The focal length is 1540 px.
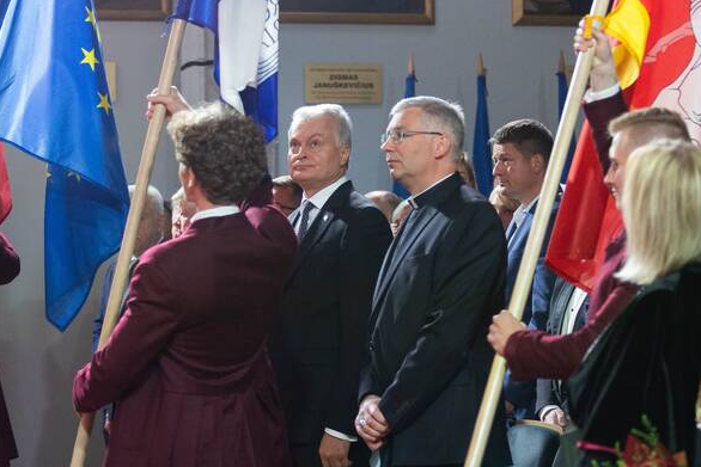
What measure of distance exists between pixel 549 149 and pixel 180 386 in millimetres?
2642

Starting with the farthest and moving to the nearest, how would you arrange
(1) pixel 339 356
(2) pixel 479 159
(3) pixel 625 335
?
1. (2) pixel 479 159
2. (1) pixel 339 356
3. (3) pixel 625 335

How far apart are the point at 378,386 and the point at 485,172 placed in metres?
3.94

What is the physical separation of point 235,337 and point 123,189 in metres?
1.38

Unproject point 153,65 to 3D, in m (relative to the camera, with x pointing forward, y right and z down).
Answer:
(9.01, -1.15, -0.99)

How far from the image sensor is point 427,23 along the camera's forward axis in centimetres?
926

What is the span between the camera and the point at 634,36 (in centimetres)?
486

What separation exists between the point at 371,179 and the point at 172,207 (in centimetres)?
270

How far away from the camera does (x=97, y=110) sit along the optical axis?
574 centimetres

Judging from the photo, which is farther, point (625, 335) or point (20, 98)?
point (20, 98)

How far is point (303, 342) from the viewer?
5.46 metres

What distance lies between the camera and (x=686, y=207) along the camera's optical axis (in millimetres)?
3497

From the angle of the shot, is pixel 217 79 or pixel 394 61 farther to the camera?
pixel 394 61

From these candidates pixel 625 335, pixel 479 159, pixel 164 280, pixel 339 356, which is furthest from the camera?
pixel 479 159

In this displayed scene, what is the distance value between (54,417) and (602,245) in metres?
4.92

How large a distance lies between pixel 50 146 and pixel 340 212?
108 centimetres

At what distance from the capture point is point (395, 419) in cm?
491

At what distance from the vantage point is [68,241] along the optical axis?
5.77 m

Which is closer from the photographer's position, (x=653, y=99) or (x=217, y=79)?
(x=653, y=99)

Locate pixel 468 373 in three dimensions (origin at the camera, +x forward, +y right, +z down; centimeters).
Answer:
(499, 38, 45)

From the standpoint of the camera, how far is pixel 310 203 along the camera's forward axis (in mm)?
5618

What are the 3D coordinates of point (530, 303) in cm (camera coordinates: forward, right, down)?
(664, 77, 30)

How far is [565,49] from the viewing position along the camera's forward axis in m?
9.41
